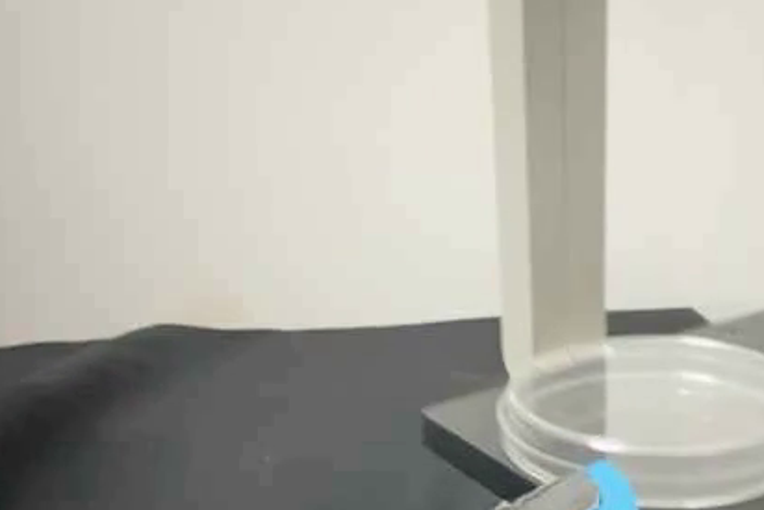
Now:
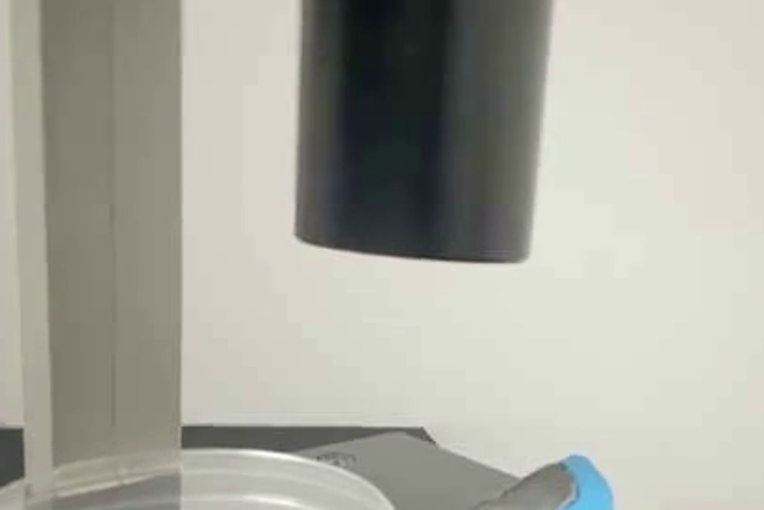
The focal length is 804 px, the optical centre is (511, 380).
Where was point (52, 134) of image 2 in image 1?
[534, 202]
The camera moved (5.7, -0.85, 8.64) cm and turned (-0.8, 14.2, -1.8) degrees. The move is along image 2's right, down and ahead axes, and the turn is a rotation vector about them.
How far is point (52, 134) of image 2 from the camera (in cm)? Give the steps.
Same point in image 1: (534, 202)
Lens distortion: too large to triangulate
Estimated depth ~ 21.9 cm
